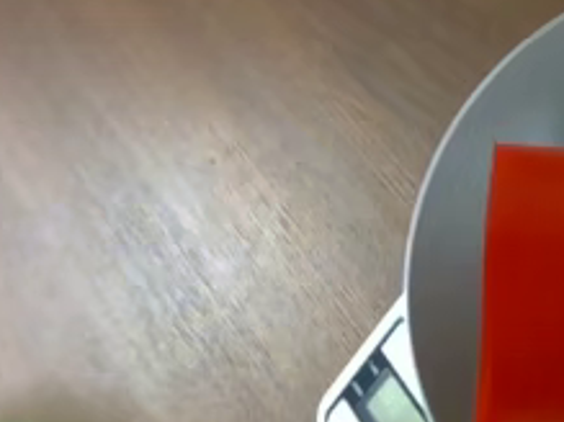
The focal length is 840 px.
How much more distant from the viewpoint is the surface at (99, 294) than the surface at (343, 6)?
(a) 0.053 m
(b) 0.085 m
b
How far are the surface at (343, 6) and the surface at (16, 243) from each other?
(a) 0.228 m
(b) 0.355 m
(c) 0.550 m
a
From this vantage point, how far off is the surface at (243, 276)?
(a) 0.111 m
(b) 0.617 m
(c) 0.197 m
(d) 0.349 m
d
Is the surface at (271, 320) located more distant from the camera compared to the surface at (14, 335)?
(a) Yes
(b) No
b
what depth is the surface at (140, 132) at
(a) 0.218 m
(b) 0.408 m
b
From the surface at (140, 132), how far is the surface at (14, 335)?
(a) 0.129 m
(b) 0.080 m
(c) 0.049 m
a
How far is the surface at (99, 294) away from the surface at (243, 276)?
(a) 0.287 m
(b) 0.094 m
(c) 0.164 m
b
How far is the surface at (16, 243) from me, looking through this camera?
(a) 0.221 m
(b) 0.467 m
(c) 0.104 m
b
